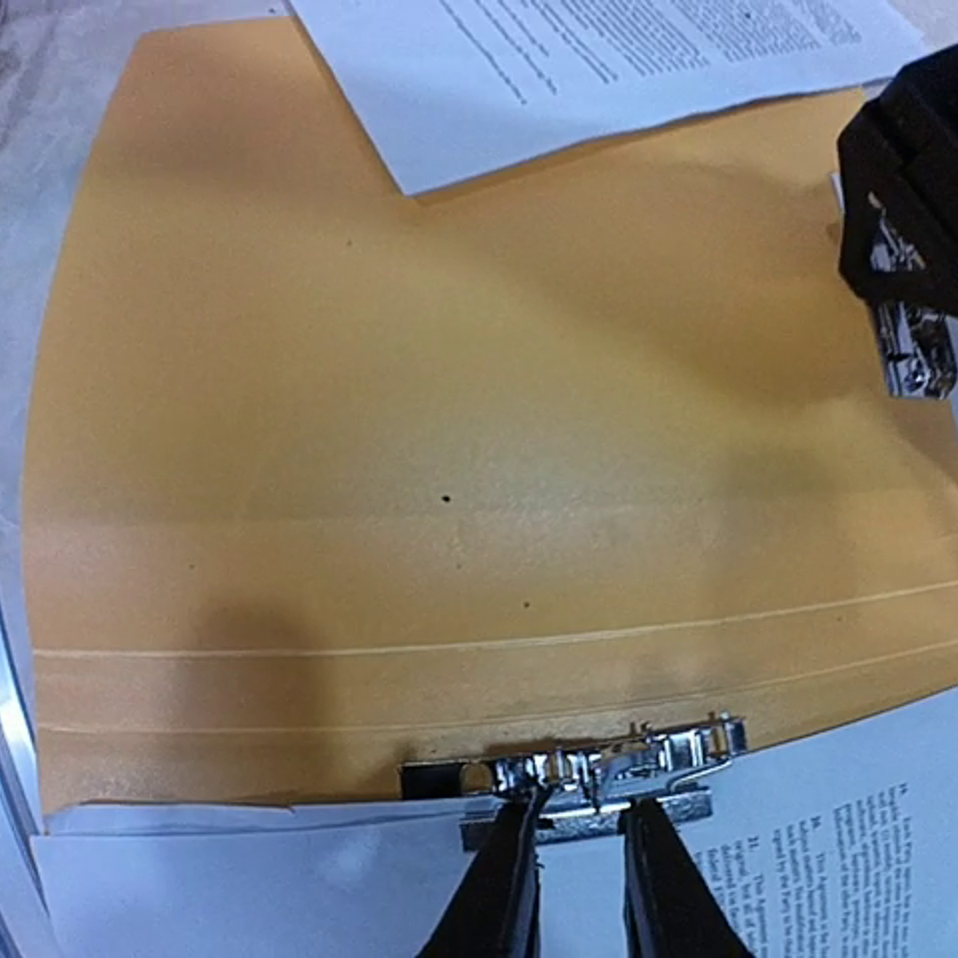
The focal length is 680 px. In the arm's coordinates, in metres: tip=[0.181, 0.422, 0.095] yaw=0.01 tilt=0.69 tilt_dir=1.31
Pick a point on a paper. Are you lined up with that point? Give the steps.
Paper: pixel (464, 88)
Going straight down, the gripper lands at: (512, 743)
Error right in the image ≈ -0.019 m
Error up in the image ≈ 0.215 m
Image right, in the arm's axes = (cos(yaw), sin(yaw)) = (cos(0.01), sin(0.01)) = (1.000, 0.010)
Image up, in the arm's axes = (-sin(yaw), cos(yaw)) = (-0.010, 1.000)
Move = error right × image right + error up × image up = -0.019 × (1.000, 0.010) + 0.215 × (-0.010, 1.000) = (-0.021, 0.215) m
New position = tip + move = (0.181, 0.422) + (-0.021, 0.215) = (0.160, 0.637) m
Length of the move = √((-0.021)² + 0.215²) = 0.216 m
Lined up (within 0.02 m)? 0.216 ≥ 0.02, so no
